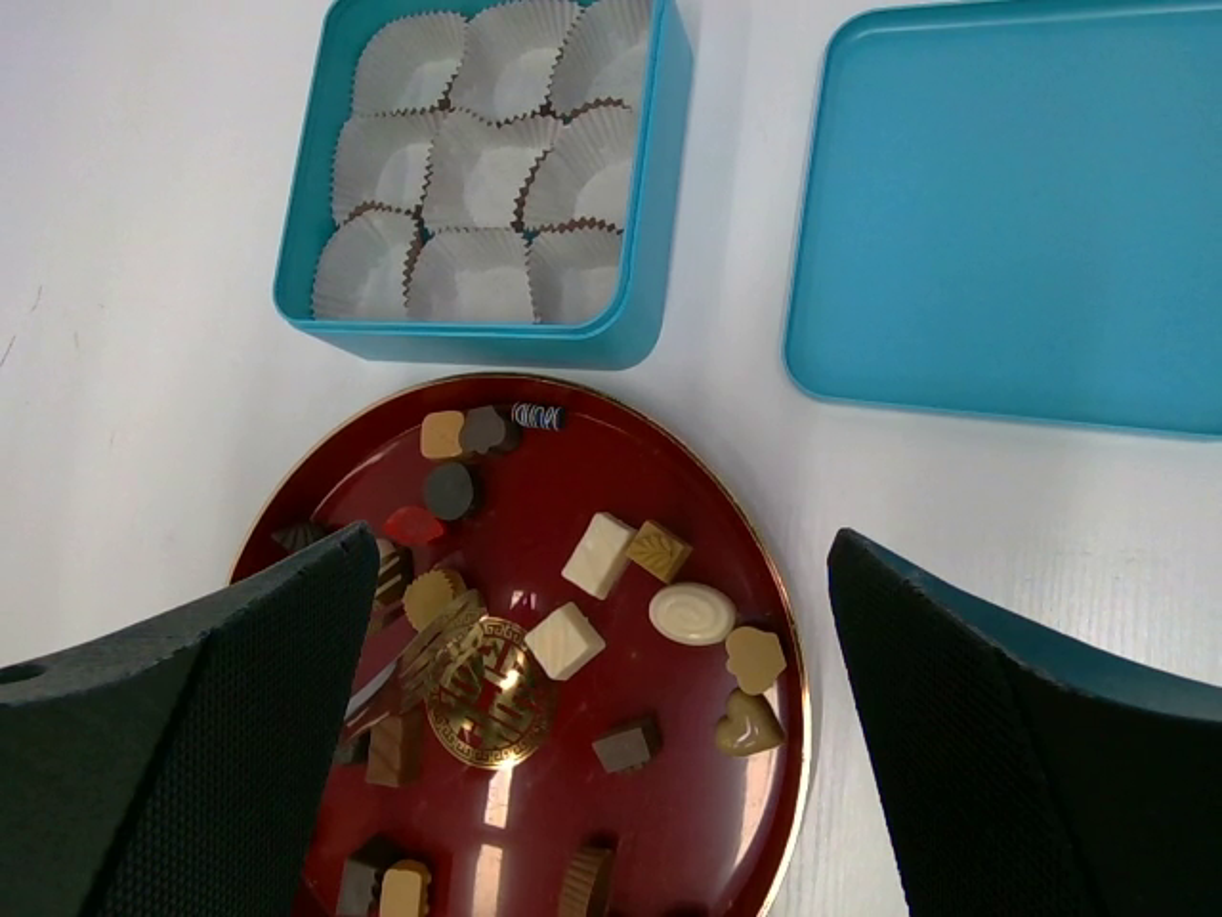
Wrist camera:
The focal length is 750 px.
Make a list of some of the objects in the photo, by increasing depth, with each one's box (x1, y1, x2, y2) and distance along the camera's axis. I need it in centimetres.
caramel-colored candy: [726, 627, 787, 695], 30.5 cm
heart-shaped chocolate: [714, 688, 785, 757], 30.6 cm
dark red round tray: [233, 374, 811, 917], 31.1 cm
blue lid: [785, 0, 1222, 436], 31.9 cm
white chocolate: [649, 583, 735, 646], 32.1 cm
blue box: [275, 0, 693, 369], 32.6 cm
caramel-colored candy: [626, 522, 693, 583], 32.6 cm
white chocolate: [525, 602, 605, 680], 33.3 cm
white chocolate: [561, 512, 636, 600], 33.3 cm
white paper candy cup: [527, 227, 622, 325], 36.6 cm
white paper candy cup: [550, 0, 651, 117], 36.9 cm
white paper candy cup: [523, 107, 638, 229], 37.0 cm
caramel-colored candy: [420, 411, 466, 460], 37.2 cm
red candy: [384, 506, 445, 546], 37.3 cm
white paper candy cup: [409, 229, 537, 323], 38.7 cm
white paper candy cup: [453, 0, 580, 122], 39.1 cm
white paper candy cup: [422, 111, 561, 231], 39.4 cm
white paper candy cup: [313, 210, 420, 321], 40.1 cm
white paper candy cup: [332, 113, 443, 224], 40.5 cm
white paper candy cup: [353, 13, 466, 115], 40.6 cm

